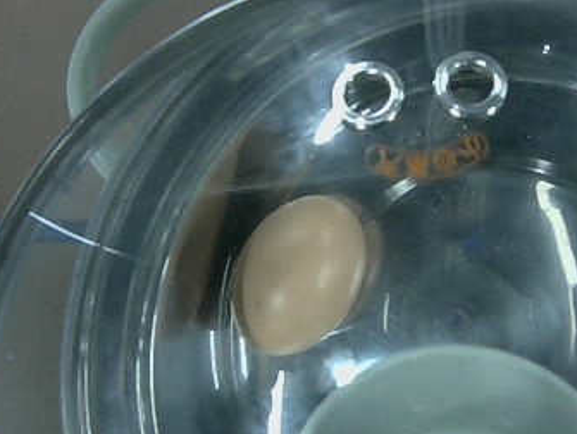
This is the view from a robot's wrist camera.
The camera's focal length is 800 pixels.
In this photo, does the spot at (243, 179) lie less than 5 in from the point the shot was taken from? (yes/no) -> no
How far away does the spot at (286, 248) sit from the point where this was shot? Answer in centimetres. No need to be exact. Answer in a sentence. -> The estimated depth of the spot at (286, 248) from the camera is 26 cm.
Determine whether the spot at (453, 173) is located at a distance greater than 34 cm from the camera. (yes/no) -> no
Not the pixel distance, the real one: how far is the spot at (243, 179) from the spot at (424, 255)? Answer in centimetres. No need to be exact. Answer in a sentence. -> The actual distance between the spot at (243, 179) and the spot at (424, 255) is close to 7 cm.
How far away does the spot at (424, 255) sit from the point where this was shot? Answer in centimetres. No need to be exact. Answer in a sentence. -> The z-distance from the camera to the spot at (424, 255) is 26 cm.
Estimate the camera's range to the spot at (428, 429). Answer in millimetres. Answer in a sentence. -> From the lens, the spot at (428, 429) is about 151 mm away.
